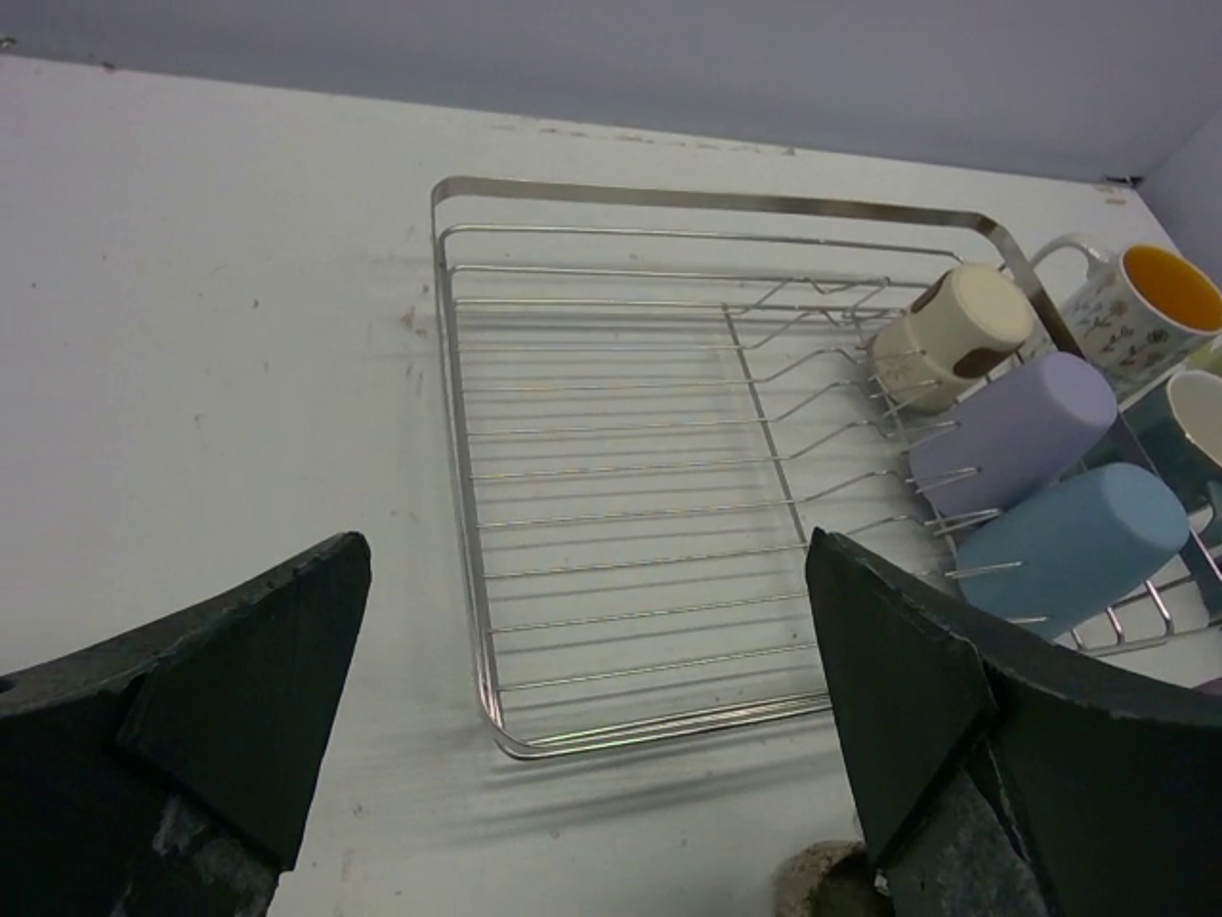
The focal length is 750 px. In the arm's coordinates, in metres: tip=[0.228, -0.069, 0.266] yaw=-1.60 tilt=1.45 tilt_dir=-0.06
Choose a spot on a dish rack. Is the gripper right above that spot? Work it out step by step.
Dish rack: pixel (669, 409)
Where the gripper would land: (476, 813)
Gap right in the image: about 0.104 m
Gap up in the image: about 0.255 m
Image right, in the arm's axes = (cos(yaw), sin(yaw)) = (cos(-1.60), sin(-1.60)) = (-0.029, -1.000)
Image up, in the arm's axes = (-sin(yaw), cos(yaw)) = (1.000, -0.029)
Move = gap right * image right + gap up * image up = 0.104 * (-0.029, -1.000) + 0.255 * (1.000, -0.029) = (0.252, -0.111) m
Goal = tip + move = (0.228, -0.069) + (0.252, -0.111) = (0.480, -0.180) m
Length of the move = sqrt(0.252^2 + (-0.111)^2) = 0.275 m
Lined up (within 0.02 m)? 0.275 >= 0.02, so no
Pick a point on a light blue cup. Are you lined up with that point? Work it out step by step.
Light blue cup: pixel (1096, 533)
Where the gripper would land: (476, 813)
Gap right in the image: about 0.295 m
Gap up in the image: about 0.122 m
Image right, in the arm's axes = (cos(yaw), sin(yaw)) = (cos(-1.60), sin(-1.60)) = (-0.029, -1.000)
Image up, in the arm's axes = (-sin(yaw), cos(yaw)) = (1.000, -0.029)
Move = gap right * image right + gap up * image up = 0.295 * (-0.029, -1.000) + 0.122 * (1.000, -0.029) = (0.113, -0.299) m
Goal = tip + move = (0.228, -0.069) + (0.113, -0.299) = (0.341, -0.368) m
Length of the move = sqrt(0.113^2 + (-0.299)^2) = 0.320 m
Lined up (within 0.02 m)? 0.320 >= 0.02, so no
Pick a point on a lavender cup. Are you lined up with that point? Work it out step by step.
Lavender cup: pixel (1028, 425)
Where the gripper would land: (476, 813)
Gap right in the image: about 0.281 m
Gap up in the image: about 0.191 m
Image right, in the arm's axes = (cos(yaw), sin(yaw)) = (cos(-1.60), sin(-1.60)) = (-0.029, -1.000)
Image up, in the arm's axes = (-sin(yaw), cos(yaw)) = (1.000, -0.029)
Move = gap right * image right + gap up * image up = 0.281 * (-0.029, -1.000) + 0.191 * (1.000, -0.029) = (0.183, -0.287) m
Goal = tip + move = (0.228, -0.069) + (0.183, -0.287) = (0.411, -0.356) m
Length of the move = sqrt(0.183^2 + (-0.287)^2) = 0.340 m
Lined up (within 0.02 m)? 0.340 >= 0.02, so no
